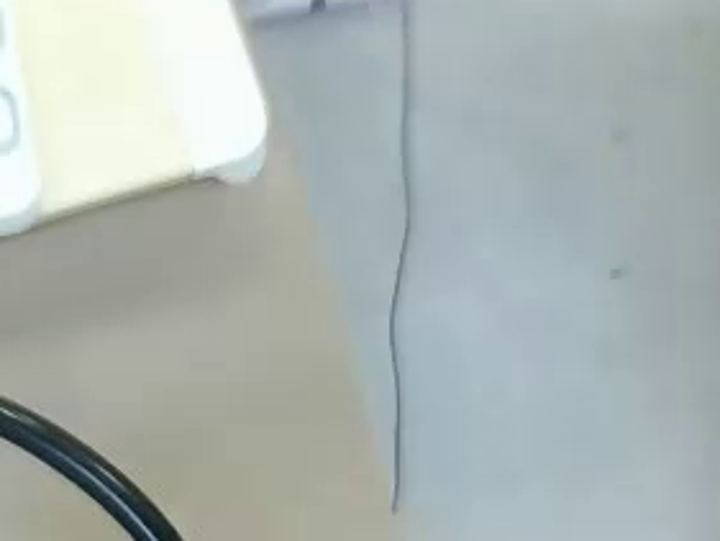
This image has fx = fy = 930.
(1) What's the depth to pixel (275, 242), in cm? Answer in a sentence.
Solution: Measured from the camera, pixel (275, 242) is 48.5 cm away.
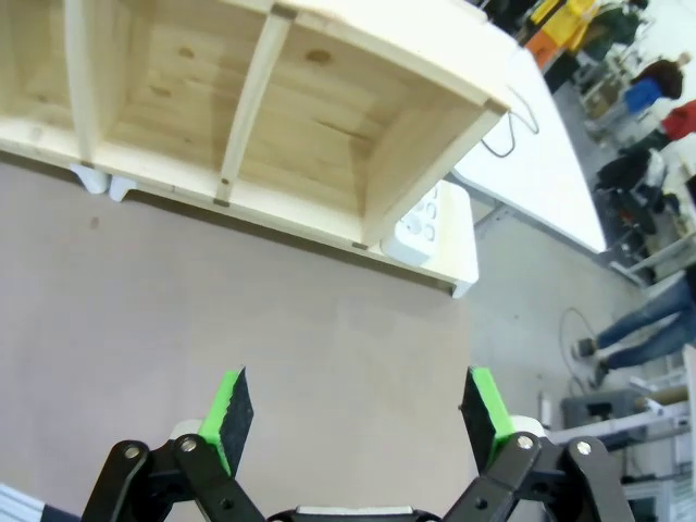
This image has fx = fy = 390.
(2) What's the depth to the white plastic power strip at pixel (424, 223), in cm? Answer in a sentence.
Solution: Measured from the camera, the white plastic power strip at pixel (424, 223) is 55.8 cm away.
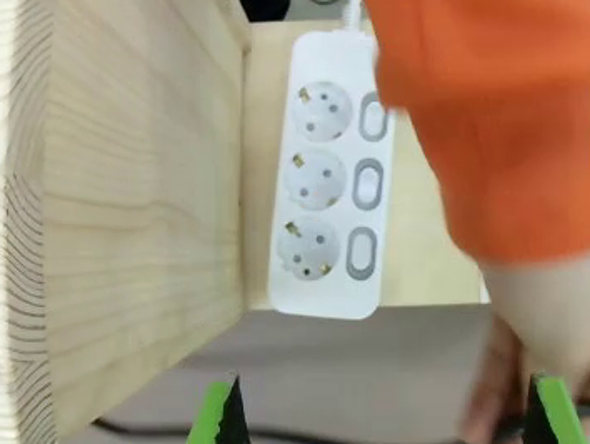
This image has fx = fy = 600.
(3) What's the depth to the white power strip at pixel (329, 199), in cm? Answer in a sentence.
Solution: Measured from the camera, the white power strip at pixel (329, 199) is 36.6 cm away.
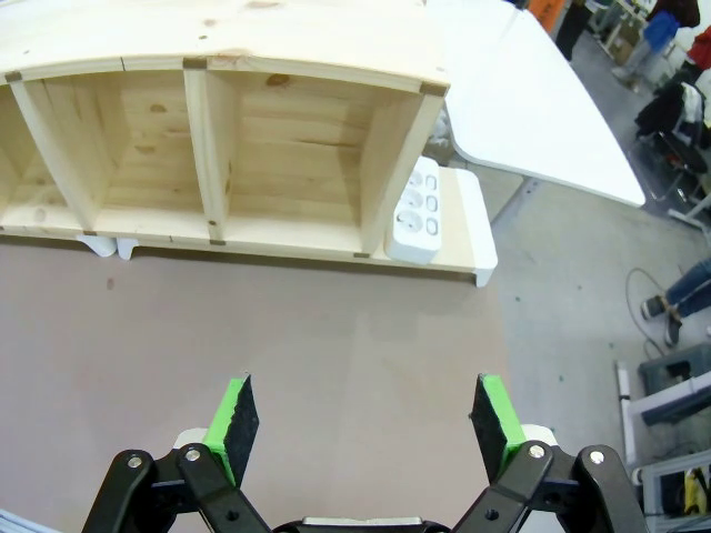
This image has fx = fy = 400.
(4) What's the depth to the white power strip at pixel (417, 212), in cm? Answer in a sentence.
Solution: Measured from the camera, the white power strip at pixel (417, 212) is 55.3 cm away.
